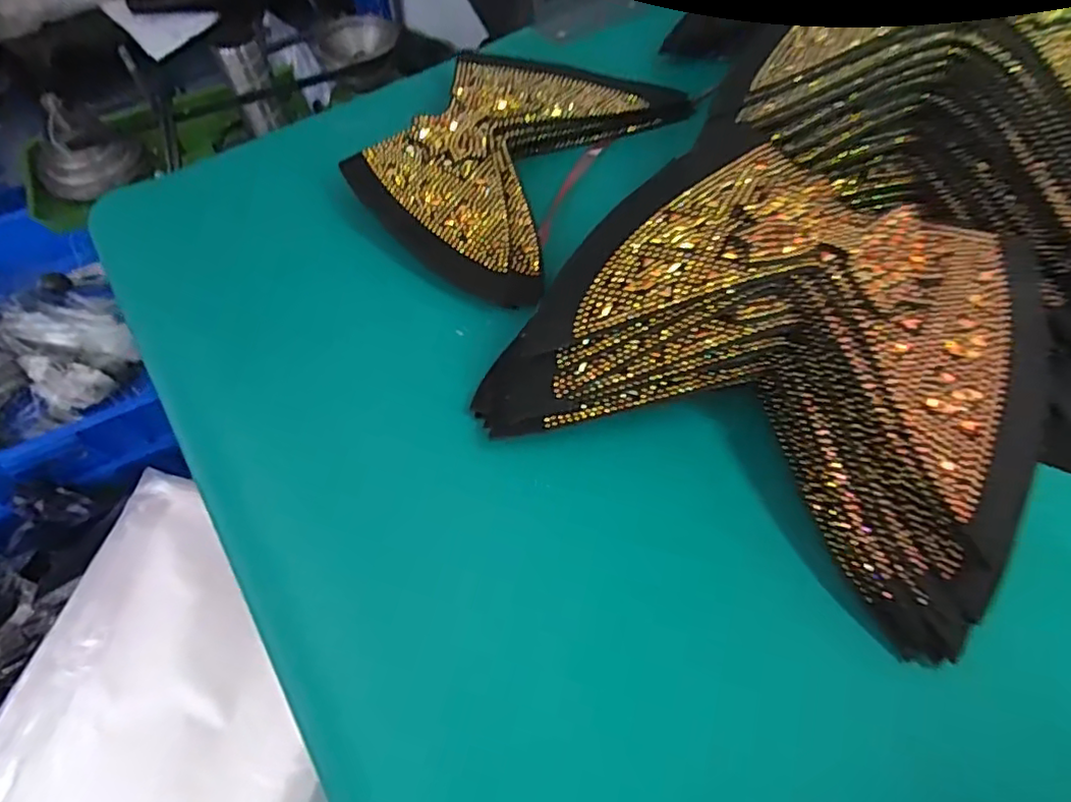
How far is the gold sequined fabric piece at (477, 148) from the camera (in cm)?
41.5
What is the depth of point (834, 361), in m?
0.26
